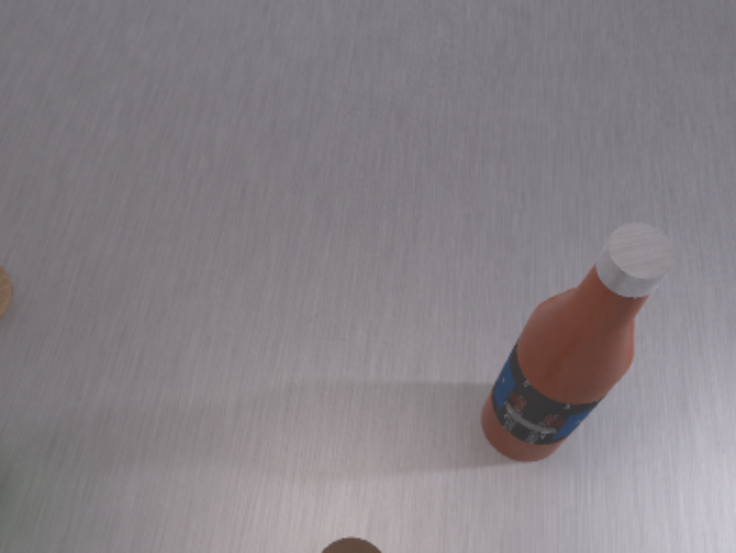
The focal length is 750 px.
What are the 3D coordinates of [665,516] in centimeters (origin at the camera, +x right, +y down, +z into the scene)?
(20.3, 16.5, 52.1)

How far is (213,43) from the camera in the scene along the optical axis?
28.78 inches

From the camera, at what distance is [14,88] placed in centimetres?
69.2

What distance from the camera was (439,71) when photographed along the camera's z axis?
0.724m

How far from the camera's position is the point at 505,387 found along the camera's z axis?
1.572 feet

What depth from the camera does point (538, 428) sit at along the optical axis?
47.6 centimetres

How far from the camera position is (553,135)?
69.0 cm

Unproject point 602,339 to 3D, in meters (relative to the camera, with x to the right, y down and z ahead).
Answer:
(0.119, 0.032, 0.392)

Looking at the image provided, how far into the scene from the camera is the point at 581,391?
42.0cm

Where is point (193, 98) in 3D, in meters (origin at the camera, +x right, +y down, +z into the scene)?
(-0.163, -0.165, 0.695)

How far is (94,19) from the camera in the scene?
29.20 inches

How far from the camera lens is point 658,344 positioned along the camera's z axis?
1.931 ft
